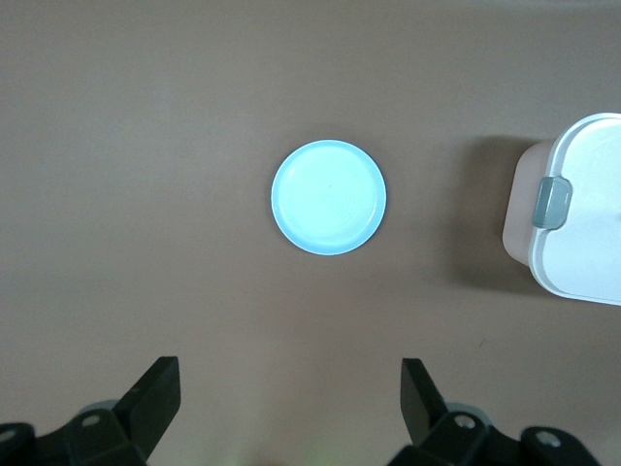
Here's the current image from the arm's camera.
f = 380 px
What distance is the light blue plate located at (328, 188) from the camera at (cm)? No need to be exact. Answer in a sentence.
The estimated depth of the light blue plate located at (328, 188) from the camera is 62 cm.
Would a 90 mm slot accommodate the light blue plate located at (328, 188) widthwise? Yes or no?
No
